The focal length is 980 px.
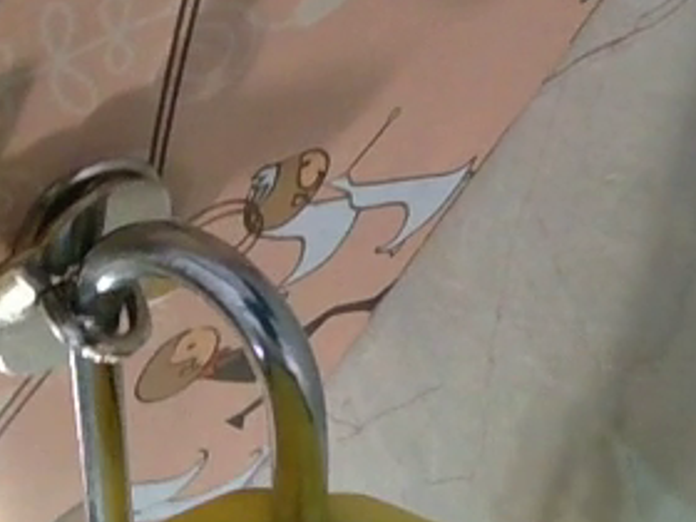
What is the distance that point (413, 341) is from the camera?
0.130 metres

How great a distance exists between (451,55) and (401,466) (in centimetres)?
5.9

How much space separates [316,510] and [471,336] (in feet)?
0.154

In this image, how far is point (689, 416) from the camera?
10.6 centimetres

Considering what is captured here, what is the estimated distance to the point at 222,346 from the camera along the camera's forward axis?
12.6 centimetres

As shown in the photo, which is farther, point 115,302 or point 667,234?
point 667,234

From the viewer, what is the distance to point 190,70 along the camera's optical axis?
3.08 inches

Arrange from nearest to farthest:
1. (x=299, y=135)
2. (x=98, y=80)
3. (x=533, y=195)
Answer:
(x=98, y=80)
(x=299, y=135)
(x=533, y=195)

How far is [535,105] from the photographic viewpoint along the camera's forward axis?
0.374ft

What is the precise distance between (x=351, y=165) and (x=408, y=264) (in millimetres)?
29

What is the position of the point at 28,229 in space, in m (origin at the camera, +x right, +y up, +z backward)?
(-0.027, 0.003, -0.081)

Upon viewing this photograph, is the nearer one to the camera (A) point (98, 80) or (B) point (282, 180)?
(A) point (98, 80)

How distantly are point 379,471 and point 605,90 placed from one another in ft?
0.198

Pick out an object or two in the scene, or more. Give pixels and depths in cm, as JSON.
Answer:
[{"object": "thin silver U-shaped shackle", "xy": [299, 413], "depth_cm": 8.0}]

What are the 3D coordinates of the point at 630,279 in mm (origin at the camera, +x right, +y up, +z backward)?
(30, -2, -108)

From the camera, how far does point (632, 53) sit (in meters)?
0.105

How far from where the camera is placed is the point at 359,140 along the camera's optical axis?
101 millimetres

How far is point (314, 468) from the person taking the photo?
81 mm
